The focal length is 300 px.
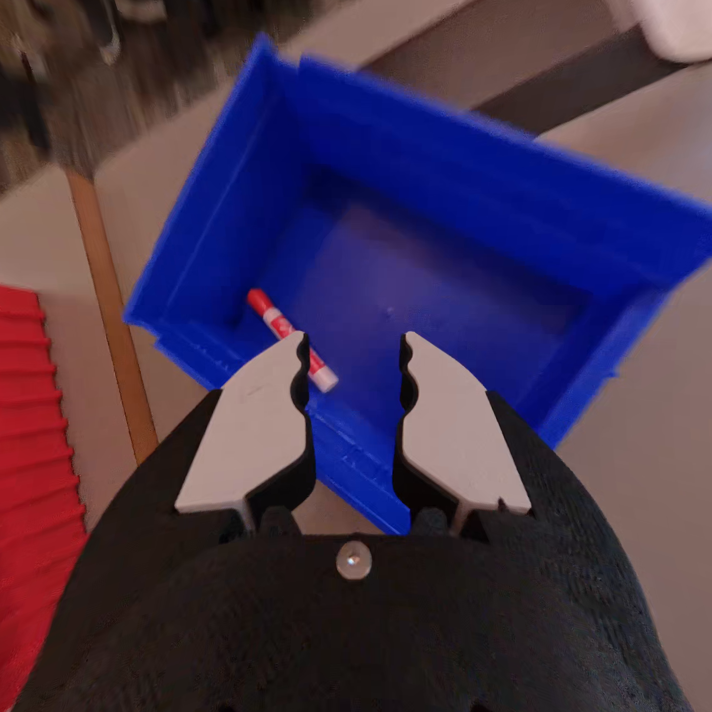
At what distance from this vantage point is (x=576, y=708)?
37 millimetres

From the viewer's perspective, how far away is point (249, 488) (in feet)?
0.212

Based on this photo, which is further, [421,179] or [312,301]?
[312,301]

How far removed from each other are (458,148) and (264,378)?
17.5 cm

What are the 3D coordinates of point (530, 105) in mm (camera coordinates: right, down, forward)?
(141, -202, 241)

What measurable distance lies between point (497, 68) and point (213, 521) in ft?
1.188

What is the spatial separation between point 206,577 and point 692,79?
15.35 inches

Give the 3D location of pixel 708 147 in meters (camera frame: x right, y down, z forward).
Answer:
(0.249, -0.147, 0.211)

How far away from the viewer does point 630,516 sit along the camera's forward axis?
0.220m

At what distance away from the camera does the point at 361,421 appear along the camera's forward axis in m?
0.269

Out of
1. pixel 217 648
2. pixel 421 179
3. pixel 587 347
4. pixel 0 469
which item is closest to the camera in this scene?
pixel 217 648

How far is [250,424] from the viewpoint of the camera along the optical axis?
0.081 metres

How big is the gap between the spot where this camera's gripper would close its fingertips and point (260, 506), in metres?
0.092

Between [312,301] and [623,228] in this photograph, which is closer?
[623,228]

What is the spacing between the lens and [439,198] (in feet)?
0.750

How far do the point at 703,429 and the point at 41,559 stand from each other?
564mm

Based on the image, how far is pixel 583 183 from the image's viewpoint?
15.0 cm

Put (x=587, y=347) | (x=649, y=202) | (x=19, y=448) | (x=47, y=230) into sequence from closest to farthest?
(x=649, y=202) → (x=587, y=347) → (x=19, y=448) → (x=47, y=230)

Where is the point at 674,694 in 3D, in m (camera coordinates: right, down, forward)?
(0.043, 0.046, 0.041)

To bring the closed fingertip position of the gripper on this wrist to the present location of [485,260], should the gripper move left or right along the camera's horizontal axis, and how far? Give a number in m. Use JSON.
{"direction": "right", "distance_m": 0.108}

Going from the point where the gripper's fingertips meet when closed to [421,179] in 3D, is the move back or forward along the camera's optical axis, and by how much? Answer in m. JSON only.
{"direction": "forward", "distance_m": 0.076}

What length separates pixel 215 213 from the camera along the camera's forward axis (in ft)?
0.745

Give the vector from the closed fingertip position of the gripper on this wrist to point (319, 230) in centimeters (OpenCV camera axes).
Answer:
(-3.5, -11.1, 14.1)

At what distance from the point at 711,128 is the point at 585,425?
22.7cm

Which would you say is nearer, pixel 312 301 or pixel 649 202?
pixel 649 202

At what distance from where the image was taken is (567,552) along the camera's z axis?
0.180 ft

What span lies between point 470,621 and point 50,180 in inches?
21.20
